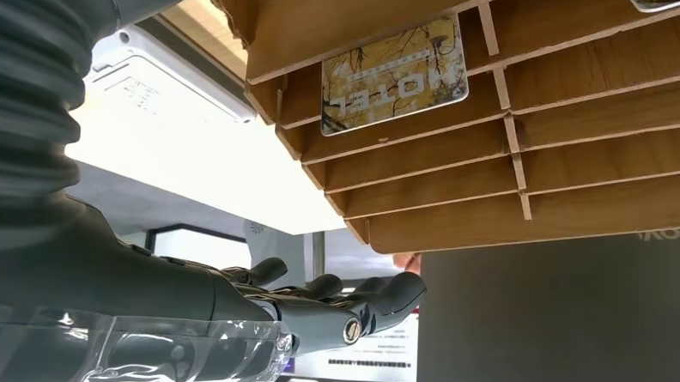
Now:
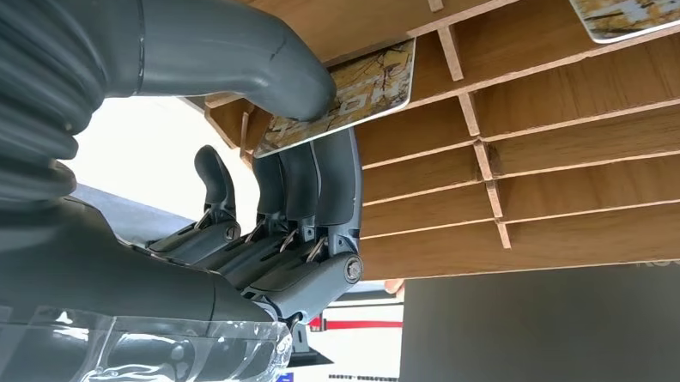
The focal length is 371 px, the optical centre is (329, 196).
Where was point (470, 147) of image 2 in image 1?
[500, 120]
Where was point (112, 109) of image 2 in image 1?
[140, 90]
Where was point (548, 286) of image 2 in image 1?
[561, 259]
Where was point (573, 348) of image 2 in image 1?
[585, 316]
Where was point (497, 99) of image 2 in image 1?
[527, 73]
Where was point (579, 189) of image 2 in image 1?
[600, 161]
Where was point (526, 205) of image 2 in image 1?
[549, 177]
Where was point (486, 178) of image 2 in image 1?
[513, 150]
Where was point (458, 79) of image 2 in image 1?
[494, 54]
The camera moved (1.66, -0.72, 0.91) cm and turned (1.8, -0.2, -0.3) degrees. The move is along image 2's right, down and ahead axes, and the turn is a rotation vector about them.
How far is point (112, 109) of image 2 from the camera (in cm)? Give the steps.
In image 1: (140, 90)
Lens distortion: small
With the camera's turn undone = (140, 90) rotated by (-1.8, 0.2, 0.3) degrees = (144, 102)
Parallax in x = 144 - 112 = 32 px
Pixels from centre = 144 - 329 = -185 px
Depth = (focal length · move right - pixels from centre · move ahead) / parallax = (371 · 1.66 - (-185) · 0.91) / 32 = (615.86 - (-168.35)) / 32 = 784.21 / 32 = 24.5 cm
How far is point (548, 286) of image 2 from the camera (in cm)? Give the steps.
In image 1: (561, 259)
Lens distortion: small
With the camera's turn undone = (561, 259) rotated by (-1.8, 0.2, 0.3) degrees = (564, 272)
Parallax in x = 564 - 548 = 16 px
Pixels from centre = 564 - 329 = 235 px
Depth = (focal length · move right - pixels from centre · move ahead) / parallax = (371 · 1.66 - 235 · 0.91) / 16 = (615.86 - 213.85) / 16 = 402.01 / 16 = 25.1 cm
